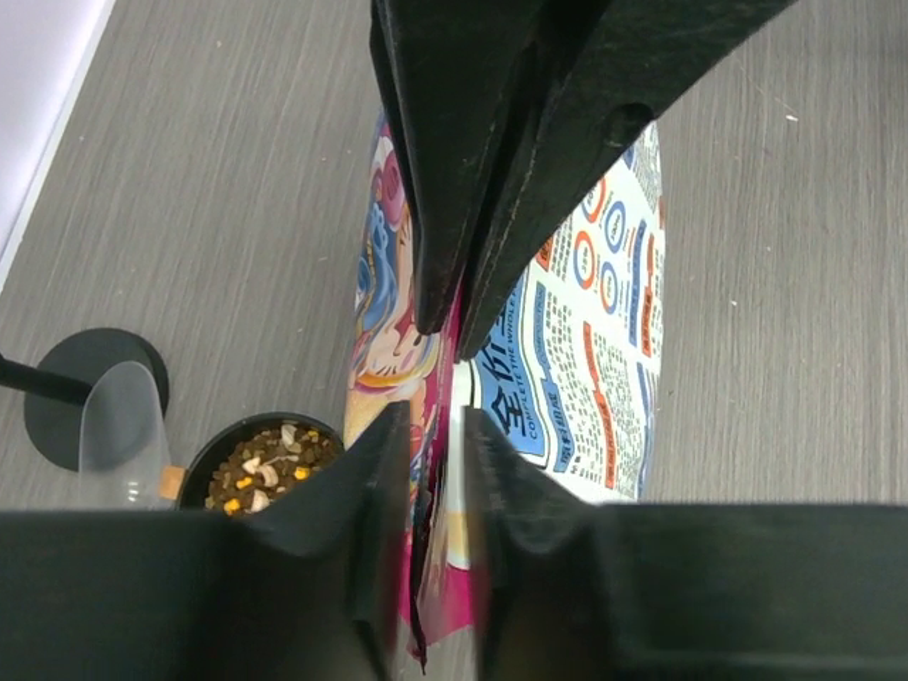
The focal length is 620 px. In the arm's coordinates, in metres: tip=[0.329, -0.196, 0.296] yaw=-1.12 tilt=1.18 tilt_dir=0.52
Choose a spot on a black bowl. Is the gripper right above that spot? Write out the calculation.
Black bowl: pixel (207, 453)
Where the gripper would land: (432, 418)
Gap right in the picture ≈ -0.189 m
Gap up in the picture ≈ 0.023 m, after correcting for the viewing angle (in raw pixels, the point is below the landing spot)
Picture right, in the arm's axes = (cos(yaw), sin(yaw)) = (cos(-1.12), sin(-1.12)) = (0.436, -0.900)
Picture up, in the arm's axes = (-sin(yaw), cos(yaw)) = (0.900, 0.436)
Move = gap right × picture right + gap up × picture up = -0.189 × (0.436, -0.900) + 0.023 × (0.900, 0.436) = (-0.062, 0.180) m
New position = tip + move = (0.329, -0.196) + (-0.062, 0.180) = (0.267, -0.016) m
Distance to move = √((-0.062)² + 0.180²) = 0.190 m
Lined up (within 0.02 m)? 0.190 ≥ 0.02, so no
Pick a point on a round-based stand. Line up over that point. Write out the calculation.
Round-based stand: pixel (95, 348)
Where the gripper would land: (432, 418)
Gap right in the picture ≈ -0.306 m
Gap up in the picture ≈ 0.107 m
Picture right, in the arm's axes = (cos(yaw), sin(yaw)) = (cos(-1.12), sin(-1.12)) = (0.436, -0.900)
Picture up, in the arm's axes = (-sin(yaw), cos(yaw)) = (0.900, 0.436)
Move = gap right × picture right + gap up × picture up = -0.306 × (0.436, -0.900) + 0.107 × (0.900, 0.436) = (-0.037, 0.322) m
New position = tip + move = (0.329, -0.196) + (-0.037, 0.322) = (0.292, 0.126) m
Distance to move = √((-0.037)² + 0.322²) = 0.324 m
Lined up to begin with (within 0.02 m)? 0.324 ≥ 0.02, so no
